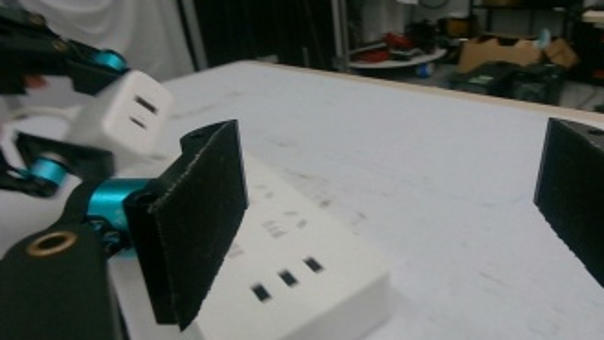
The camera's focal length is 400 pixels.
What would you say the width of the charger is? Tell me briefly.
0.041 m wide.
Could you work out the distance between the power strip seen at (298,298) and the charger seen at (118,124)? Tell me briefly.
Approximately 0.121 m.
